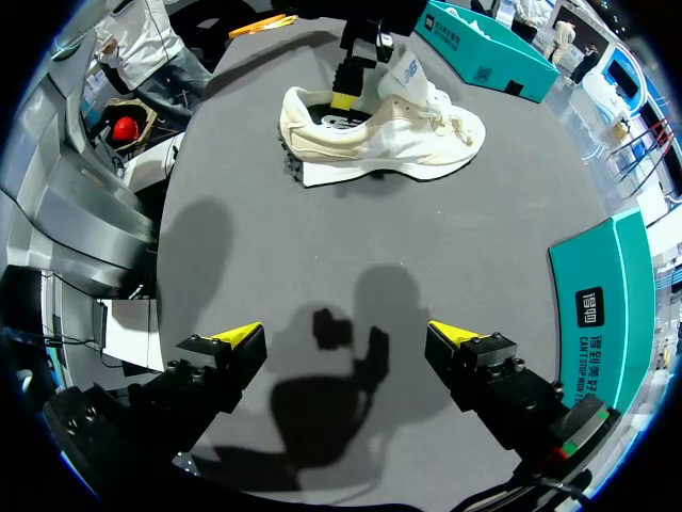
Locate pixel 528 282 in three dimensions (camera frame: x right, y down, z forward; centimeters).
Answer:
(26.7, 5.1, 24.3)

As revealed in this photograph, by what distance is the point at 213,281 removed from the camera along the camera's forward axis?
256 mm

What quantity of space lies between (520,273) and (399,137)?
24.9 centimetres

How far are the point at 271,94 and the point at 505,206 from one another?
45.9 centimetres

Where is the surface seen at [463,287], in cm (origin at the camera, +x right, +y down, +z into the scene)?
(14.7, 5.0, 24.7)

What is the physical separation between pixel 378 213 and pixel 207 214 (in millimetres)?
241

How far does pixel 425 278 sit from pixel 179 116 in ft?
4.669

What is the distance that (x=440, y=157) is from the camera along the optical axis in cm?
25.9

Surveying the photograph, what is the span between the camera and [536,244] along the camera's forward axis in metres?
0.257

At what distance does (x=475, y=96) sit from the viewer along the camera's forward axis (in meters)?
0.350

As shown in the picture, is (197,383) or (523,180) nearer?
(197,383)

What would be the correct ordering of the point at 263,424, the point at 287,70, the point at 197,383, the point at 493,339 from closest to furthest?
the point at 197,383
the point at 493,339
the point at 263,424
the point at 287,70

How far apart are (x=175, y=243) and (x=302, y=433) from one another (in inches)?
12.39

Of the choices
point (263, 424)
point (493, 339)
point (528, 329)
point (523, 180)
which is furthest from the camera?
point (523, 180)

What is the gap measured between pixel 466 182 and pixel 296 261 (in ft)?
0.855

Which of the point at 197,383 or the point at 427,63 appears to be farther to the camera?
the point at 427,63

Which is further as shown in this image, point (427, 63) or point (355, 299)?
point (427, 63)

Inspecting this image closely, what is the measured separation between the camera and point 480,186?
28.5 centimetres

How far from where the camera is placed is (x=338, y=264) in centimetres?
25.9

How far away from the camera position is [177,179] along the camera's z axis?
0.996ft

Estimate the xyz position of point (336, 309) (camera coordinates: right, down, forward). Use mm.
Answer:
(-8, 70, 245)

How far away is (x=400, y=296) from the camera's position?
0.811 ft

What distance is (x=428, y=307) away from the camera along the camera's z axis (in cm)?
24.2
